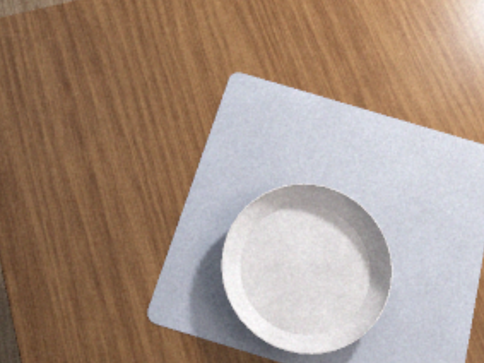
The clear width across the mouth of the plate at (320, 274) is 20.6 centimeters.
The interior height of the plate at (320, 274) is 2.0 centimeters.
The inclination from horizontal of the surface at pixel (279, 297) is 0°.
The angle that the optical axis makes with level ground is 70°.
